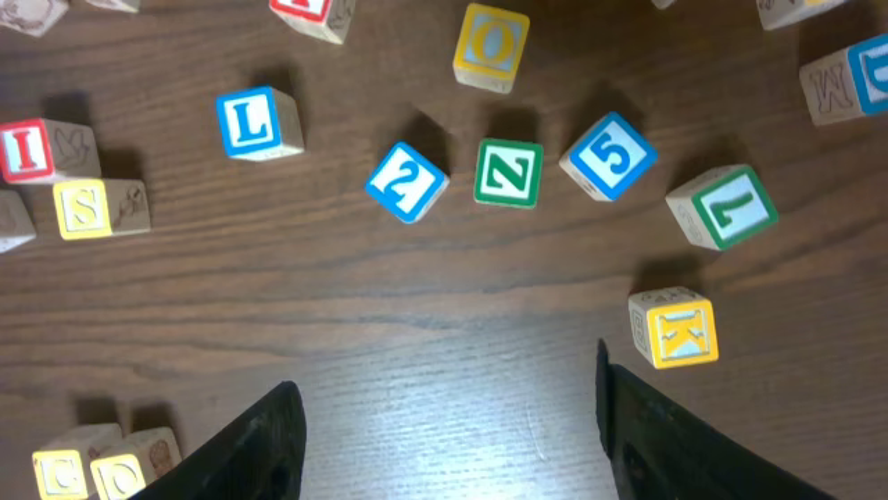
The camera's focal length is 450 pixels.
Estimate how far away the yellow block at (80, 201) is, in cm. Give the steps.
Physical size ~ 3.0 cm
Endpoints: (78, 181), (86, 237)
Size in pixels = sqrt((86 - 78)**2 + (237 - 181)**2) = 57 px
Depth = focal length * physical size / size in pixels = 450 * 3.0 / 57 = 23.7 cm
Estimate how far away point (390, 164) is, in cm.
21.8
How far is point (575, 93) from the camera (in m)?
0.235
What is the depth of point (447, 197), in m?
0.247
